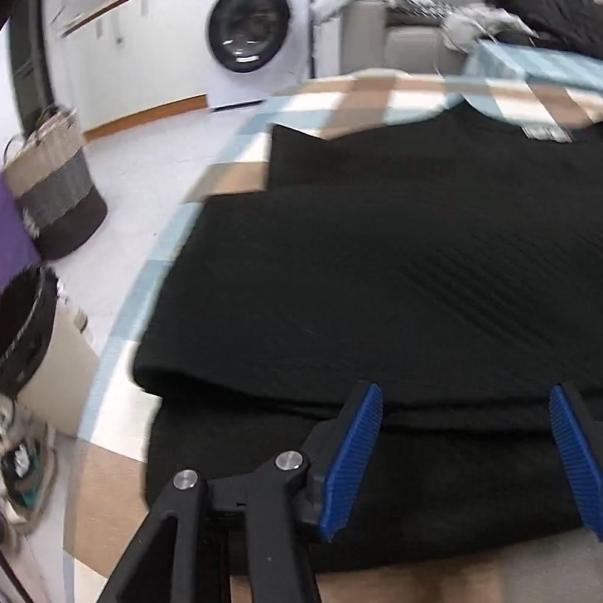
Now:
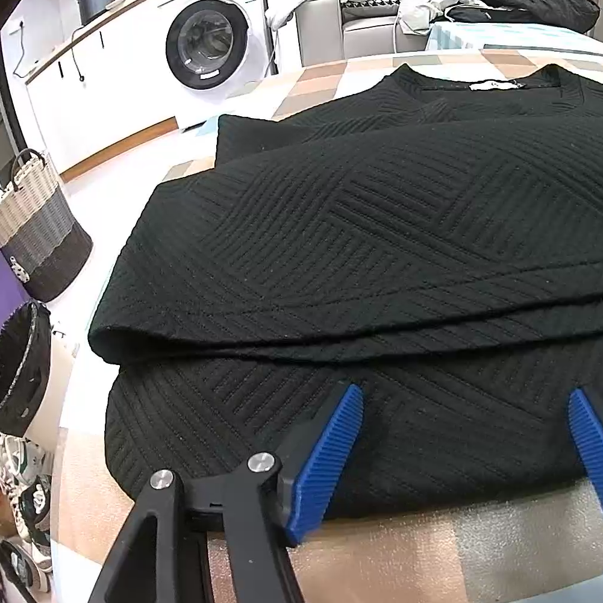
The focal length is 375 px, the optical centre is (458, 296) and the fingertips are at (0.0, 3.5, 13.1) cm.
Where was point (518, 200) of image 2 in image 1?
[569, 278]
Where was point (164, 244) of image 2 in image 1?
[215, 273]
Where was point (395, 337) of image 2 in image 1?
[462, 411]
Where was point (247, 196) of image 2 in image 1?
[304, 234]
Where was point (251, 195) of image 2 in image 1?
[308, 234]
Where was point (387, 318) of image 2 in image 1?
[452, 392]
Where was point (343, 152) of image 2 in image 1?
[402, 204]
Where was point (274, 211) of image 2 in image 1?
[332, 258]
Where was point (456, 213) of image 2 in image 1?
[514, 289]
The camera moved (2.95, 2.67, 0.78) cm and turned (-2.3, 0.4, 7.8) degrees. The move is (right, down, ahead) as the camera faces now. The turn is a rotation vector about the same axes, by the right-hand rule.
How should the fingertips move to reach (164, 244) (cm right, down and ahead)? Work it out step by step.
In image 1: (215, 273)
Lens distortion: too large to triangulate
Estimated depth: about 15.1 cm
Right of the camera: about -15.5 cm
Down from the camera: about -2.8 cm
From the fingertips = (right, down, depth) - fingertips = (-15.5, -2.8, 15.1) - (0.0, 3.5, 13.1) = (-15.5, -6.3, 2.0) cm
If I closed now, would that point be between the fingertips? no
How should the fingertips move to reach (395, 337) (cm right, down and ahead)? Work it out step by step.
In image 1: (462, 411)
Lens distortion: small
Corrected for the turn = (462, 411) rotated by (2.3, -0.4, -7.8) degrees = (474, 393)
Shift in x = 474 - 395 = 79 px
Pixels from centre = 474 - 458 = 16 px
Depth = (focal length * move right - pixels from centre * move ahead) / shift = (375 * 2.95 - 16 * 0.78) / 79 = (1106.25 - 12.48) / 79 = 1093.77 / 79 = 13.8 cm
Right of the camera = (x - centre x) * depth / focal length = (395 - 458) * 13.8 / 375 = -2.3 cm
Down from the camera = (y - centre y) * depth / focal length = (337 - 296) * 13.8 / 375 = 1.5 cm
From the fingertips = (right, down, depth) - fingertips = (-2.3, 1.5, 13.8) - (0.0, 3.5, 13.1) = (-2.3, -2.0, 0.7) cm
If I closed now, would that point be between the fingertips? maybe
